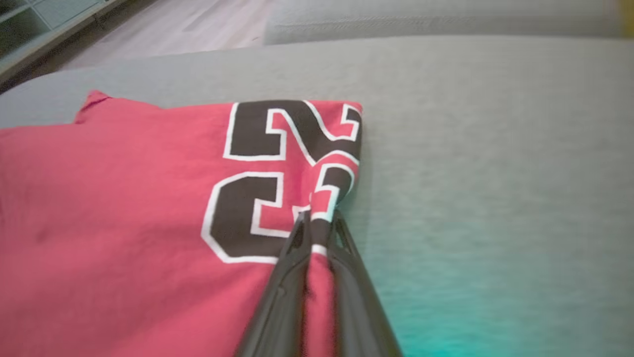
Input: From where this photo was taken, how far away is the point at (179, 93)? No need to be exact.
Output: 22 cm
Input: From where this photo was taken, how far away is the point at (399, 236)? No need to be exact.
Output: 11 cm
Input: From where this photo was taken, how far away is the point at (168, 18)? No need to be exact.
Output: 167 cm
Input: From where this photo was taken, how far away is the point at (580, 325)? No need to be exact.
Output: 8 cm
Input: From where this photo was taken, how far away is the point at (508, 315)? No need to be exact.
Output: 9 cm
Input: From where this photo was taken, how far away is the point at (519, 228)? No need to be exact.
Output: 11 cm
